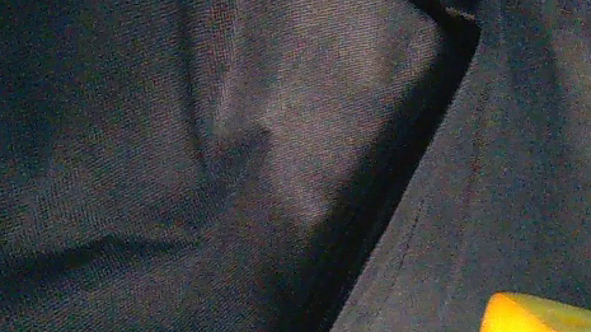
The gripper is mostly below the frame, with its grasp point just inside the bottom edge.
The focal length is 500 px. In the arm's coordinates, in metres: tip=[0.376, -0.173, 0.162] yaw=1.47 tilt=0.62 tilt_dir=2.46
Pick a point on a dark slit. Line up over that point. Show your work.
Dark slit: at (379, 214)
Spot straight below the gripper: (150, 248)
Gap right in the image ≈ 0.095 m
Gap up in the image ≈ 0.008 m
Image right, in the arm's axes = (cos(yaw), sin(yaw)) = (cos(1.47), sin(1.47)) = (0.101, 0.995)
Image up, in the arm's axes = (-sin(yaw), cos(yaw)) = (-0.995, 0.101)
Move = gap right × image right + gap up × image up = 0.095 × (0.101, 0.995) + 0.008 × (-0.995, 0.101) = (0.002, 0.095) m
Target = tip + move = (0.376, -0.173) + (0.002, 0.095) = (0.378, -0.078) m
Length of the move = √(0.002² + 0.095²) = 0.095 m
Already lined up (within 0.02 m)? 0.095 ≥ 0.02, so no
